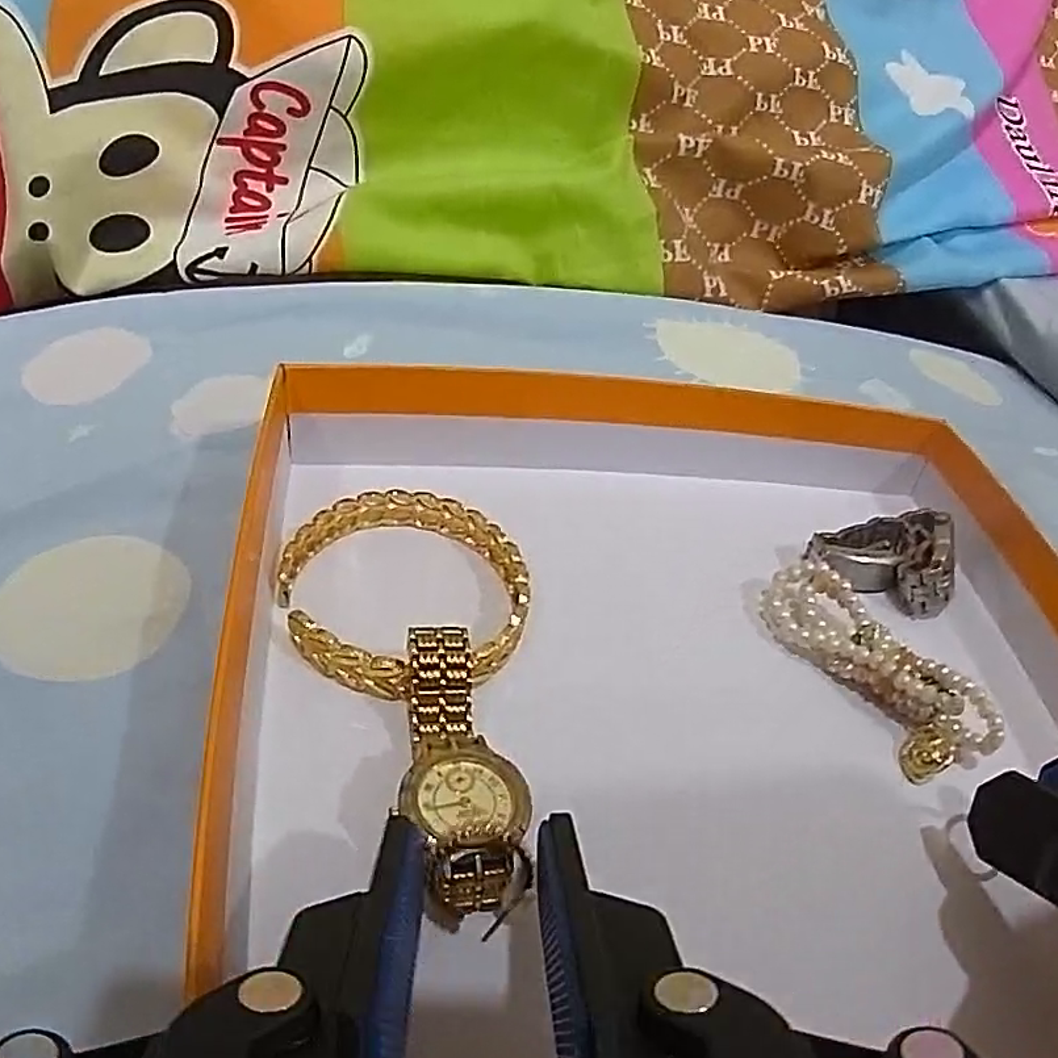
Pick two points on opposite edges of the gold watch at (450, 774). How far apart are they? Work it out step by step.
Actual size ~ 2.0 cm
Opposite edges: (398, 792), (504, 757)
Size in the image = sqrt((504 - 398)**2 + (792 - 757)**2) = 112 px
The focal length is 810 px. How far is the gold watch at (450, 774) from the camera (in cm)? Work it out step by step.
Depth = focal length * actual size / size in the image = 810 * 2.0 / 112 = 14.5 cm
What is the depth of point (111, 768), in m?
0.145
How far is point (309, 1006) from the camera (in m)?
0.074
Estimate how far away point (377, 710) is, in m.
0.163
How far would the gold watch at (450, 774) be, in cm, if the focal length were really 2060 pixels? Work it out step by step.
Depth = focal length * actual size / size in the image = 2060 * 2.0 / 112 = 36.8 cm
